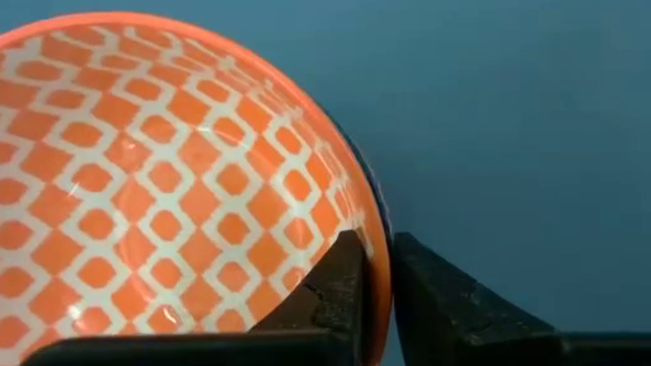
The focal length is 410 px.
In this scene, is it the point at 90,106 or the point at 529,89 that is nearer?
the point at 90,106

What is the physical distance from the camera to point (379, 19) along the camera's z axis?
190mm

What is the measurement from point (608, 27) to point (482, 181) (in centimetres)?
9.1

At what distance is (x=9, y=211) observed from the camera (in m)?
0.129

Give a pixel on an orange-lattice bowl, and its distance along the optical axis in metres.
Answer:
(120, 189), 0.140 metres

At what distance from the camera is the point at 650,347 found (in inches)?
1.34

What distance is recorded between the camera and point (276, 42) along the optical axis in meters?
0.194

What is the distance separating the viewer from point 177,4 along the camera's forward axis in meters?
0.203

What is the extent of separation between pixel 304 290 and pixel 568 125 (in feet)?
0.511

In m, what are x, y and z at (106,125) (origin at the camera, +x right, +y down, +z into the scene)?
(-0.069, -0.018, 0.132)

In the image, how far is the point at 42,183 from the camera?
0.434ft

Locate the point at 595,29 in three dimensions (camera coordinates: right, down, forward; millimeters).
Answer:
(121, -69, 178)

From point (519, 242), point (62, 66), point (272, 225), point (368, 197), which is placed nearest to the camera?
point (368, 197)

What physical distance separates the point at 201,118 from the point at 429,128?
0.322 feet

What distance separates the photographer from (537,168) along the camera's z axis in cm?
17.3

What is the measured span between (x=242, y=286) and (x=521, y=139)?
0.131 meters

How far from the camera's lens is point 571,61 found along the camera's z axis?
0.178m

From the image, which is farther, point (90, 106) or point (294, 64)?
point (294, 64)
